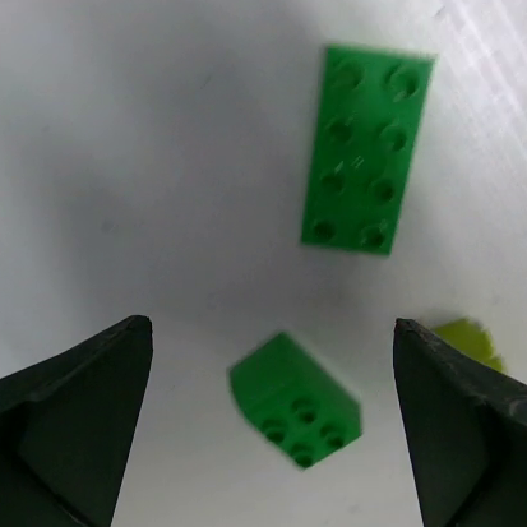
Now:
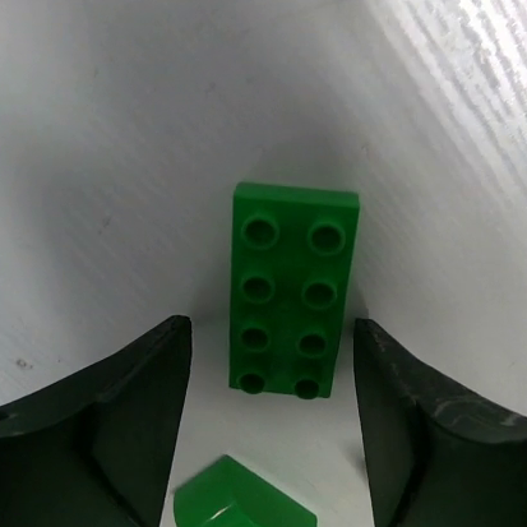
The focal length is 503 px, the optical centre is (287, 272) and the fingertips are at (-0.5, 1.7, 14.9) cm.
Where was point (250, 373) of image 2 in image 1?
[323, 221]
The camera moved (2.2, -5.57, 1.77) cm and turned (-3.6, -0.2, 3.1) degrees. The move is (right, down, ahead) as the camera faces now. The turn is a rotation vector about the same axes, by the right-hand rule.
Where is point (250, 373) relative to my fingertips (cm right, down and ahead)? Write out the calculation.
Match in image 1: (323, 221)
Lens distortion: small
With the camera's turn undone = (323, 221) rotated by (3.6, 0.2, -3.1) degrees = (321, 187)
Disparity in y = 187 − 373 = -186 px
Pixels from centre = 187 − 272 = -85 px
Depth = (focal length × move down − pixels from centre × move ahead) ÷ disparity = (503 × (-5.57) − (-85) × 1.77) ÷ (-186) = (-2801.71 − (-150.45)) ÷ (-186) = -2651.26 ÷ (-186) = 14.3 cm
Right of the camera = (x − centre x) × depth ÷ focal length = (250 − 287) × 14.3 ÷ 503 = -1.1 cm
Down from the camera = (y − centre y) × depth ÷ focal length = (373 − 272) × 14.3 ÷ 503 = 2.9 cm
From the fingertips = (right, down, depth) − fingertips = (-1.1, 2.9, 14.3) − (-0.5, 1.7, 14.9) = (-0.6, 1.2, -0.6) cm
Is that point where the fingertips would close? yes
